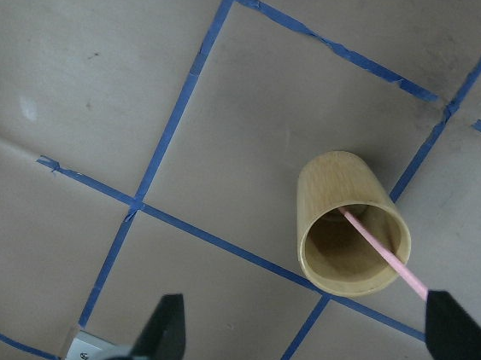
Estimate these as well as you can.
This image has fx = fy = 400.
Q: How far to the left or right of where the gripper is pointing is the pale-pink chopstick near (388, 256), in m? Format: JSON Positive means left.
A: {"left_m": -0.075}
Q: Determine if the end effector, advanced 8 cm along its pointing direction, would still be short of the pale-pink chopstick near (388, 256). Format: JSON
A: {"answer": true}
